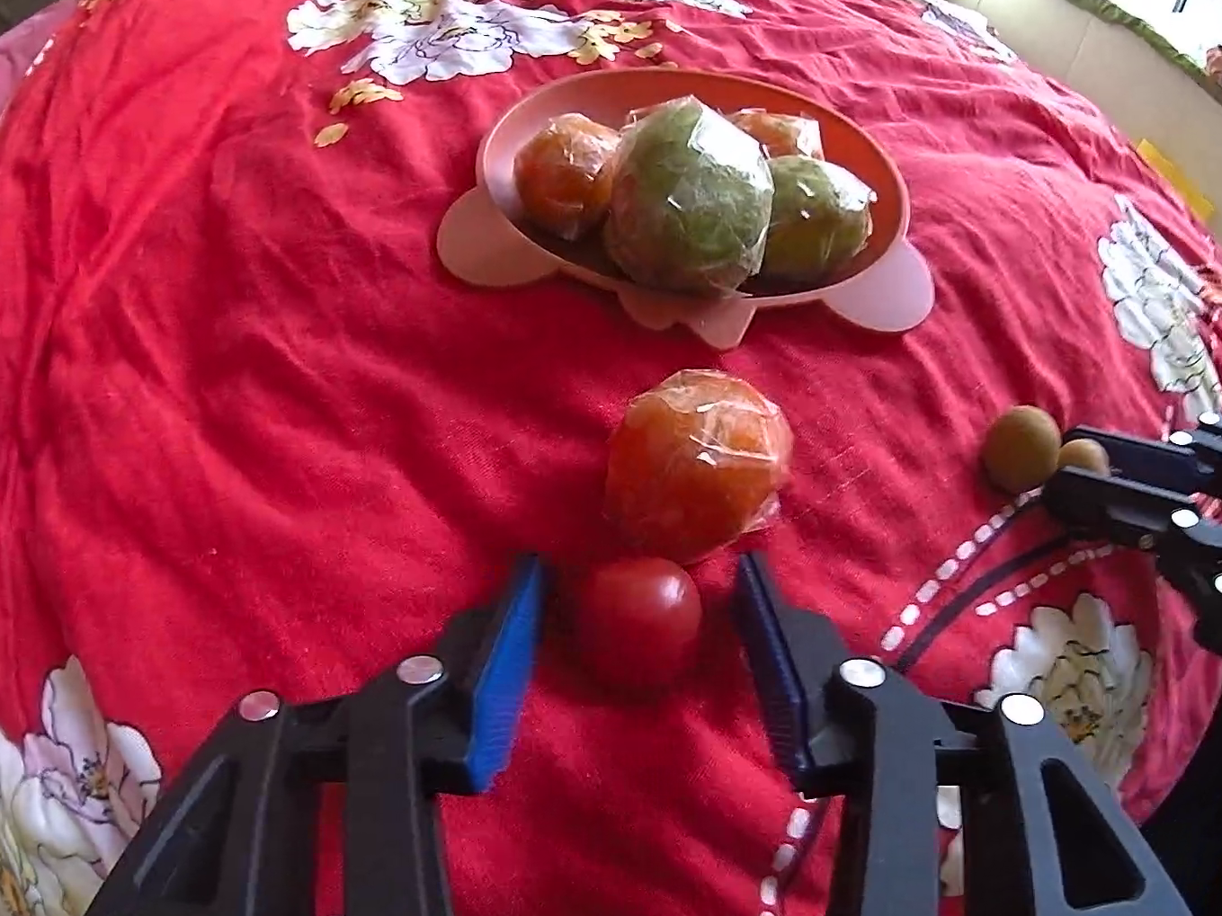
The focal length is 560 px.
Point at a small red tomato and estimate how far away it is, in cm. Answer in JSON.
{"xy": [638, 618], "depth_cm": 10.4}
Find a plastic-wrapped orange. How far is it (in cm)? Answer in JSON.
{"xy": [697, 465], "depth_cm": 10.6}
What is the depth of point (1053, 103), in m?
0.316
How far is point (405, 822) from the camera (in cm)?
4.7
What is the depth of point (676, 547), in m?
0.114
